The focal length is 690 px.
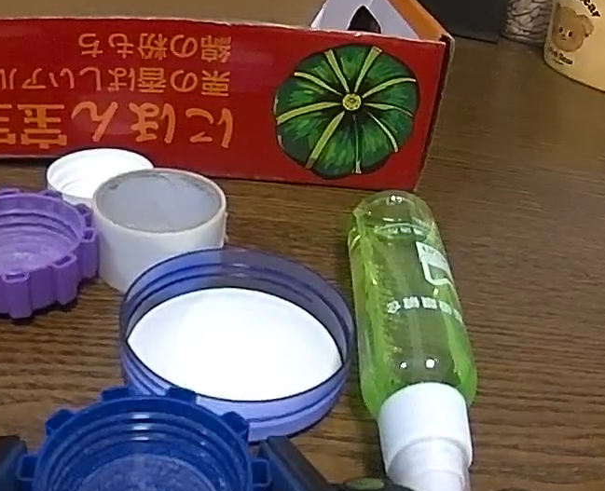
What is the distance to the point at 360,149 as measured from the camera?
0.967 feet

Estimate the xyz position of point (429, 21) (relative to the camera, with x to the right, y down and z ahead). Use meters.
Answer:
(0.060, -0.099, 0.296)

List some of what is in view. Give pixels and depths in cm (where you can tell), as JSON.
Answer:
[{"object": "wide blue lid", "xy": [235, 344], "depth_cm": 20.6}, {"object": "green spray bottle", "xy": [407, 297], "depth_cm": 19.3}, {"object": "open red cardboard box", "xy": [86, 102], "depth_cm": 26.9}, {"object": "dark blue ridged cap", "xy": [137, 488], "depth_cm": 13.3}, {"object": "grey-white cap", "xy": [160, 223]}, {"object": "purple cap", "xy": [16, 255], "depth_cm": 21.0}]

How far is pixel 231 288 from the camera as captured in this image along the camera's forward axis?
0.23m

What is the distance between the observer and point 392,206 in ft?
0.77

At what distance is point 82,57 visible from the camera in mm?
257

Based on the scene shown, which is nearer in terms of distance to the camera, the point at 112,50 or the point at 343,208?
the point at 112,50

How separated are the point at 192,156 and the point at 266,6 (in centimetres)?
23.0

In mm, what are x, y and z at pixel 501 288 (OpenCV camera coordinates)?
(78, 15, 260)

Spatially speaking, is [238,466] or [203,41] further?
[203,41]

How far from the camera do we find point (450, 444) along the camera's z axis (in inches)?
6.23

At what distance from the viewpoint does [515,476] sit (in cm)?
18.3

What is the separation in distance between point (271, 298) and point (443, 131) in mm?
197

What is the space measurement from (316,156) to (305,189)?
0.02 m

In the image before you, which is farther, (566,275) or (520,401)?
(566,275)

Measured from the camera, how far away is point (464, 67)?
0.50 meters

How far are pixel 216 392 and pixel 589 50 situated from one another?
45.3 centimetres

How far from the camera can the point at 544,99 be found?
46.7 centimetres
